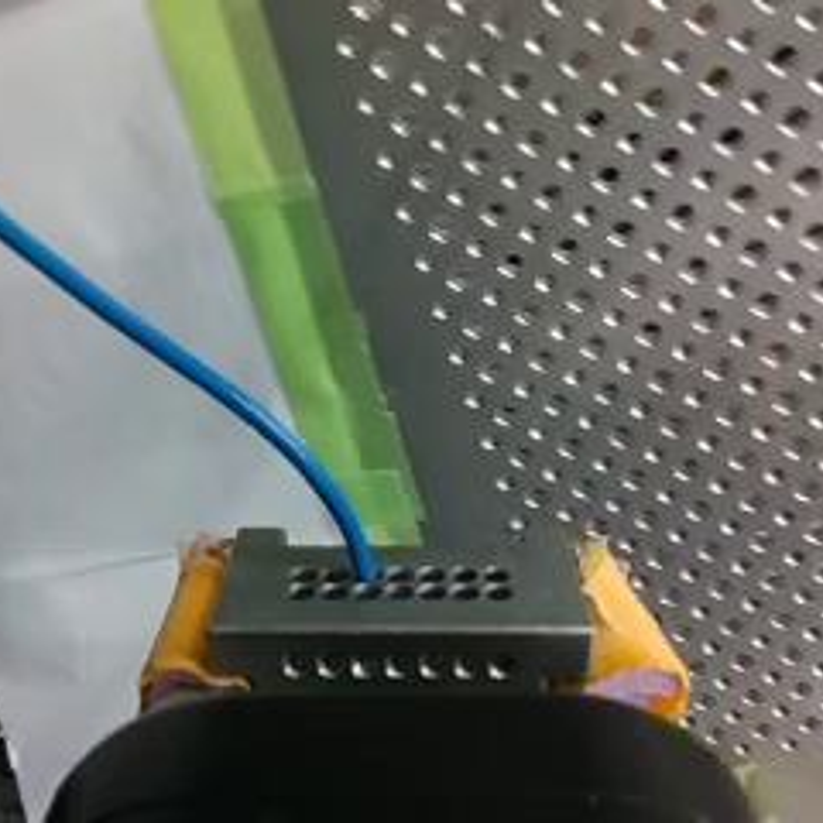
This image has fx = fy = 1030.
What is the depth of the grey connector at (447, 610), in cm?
11.3
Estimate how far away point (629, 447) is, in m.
0.404
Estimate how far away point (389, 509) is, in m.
0.443
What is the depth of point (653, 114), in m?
0.340
